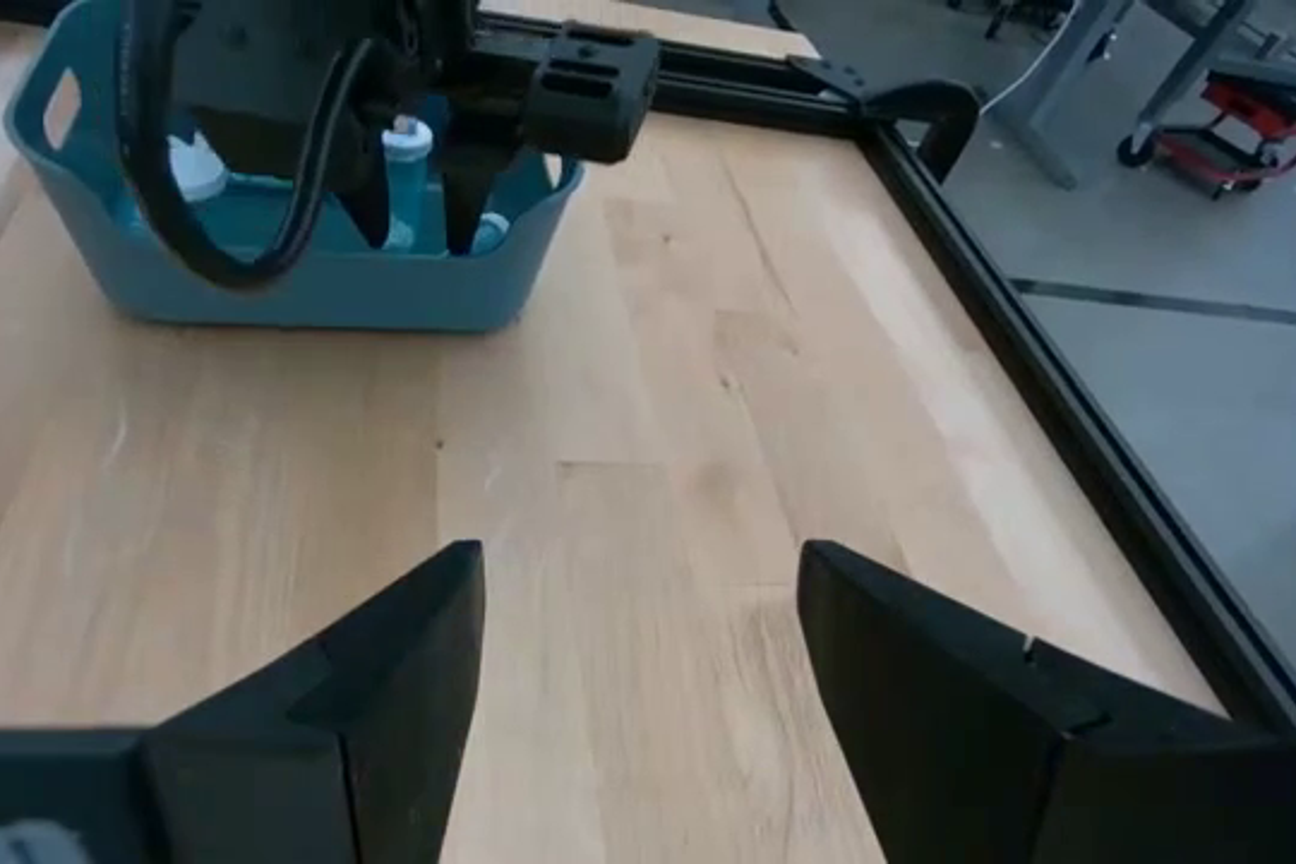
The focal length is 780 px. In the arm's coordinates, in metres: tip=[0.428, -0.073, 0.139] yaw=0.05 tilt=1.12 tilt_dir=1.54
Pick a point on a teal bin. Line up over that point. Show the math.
Teal bin: pixel (356, 286)
Going straight down, the gripper lands at: (507, 858)
Error right in the image ≈ -0.075 m
Error up in the image ≈ 0.192 m
Image right, in the arm's axes = (cos(yaw), sin(yaw)) = (cos(0.05), sin(0.05)) = (0.999, 0.050)
Image up, in the arm's axes = (-sin(yaw), cos(yaw)) = (-0.050, 0.999)
Move = error right × image right + error up × image up = -0.075 × (0.999, 0.050) + 0.192 × (-0.050, 0.999) = (-0.085, 0.188) m
Target = tip + move = (0.428, -0.073) + (-0.085, 0.188) = (0.343, 0.115) m
Length of the move = √((-0.085)² + 0.188²) = 0.206 m
Lined up before the move (within 0.02 m)? 0.206 ≥ 0.02, so no
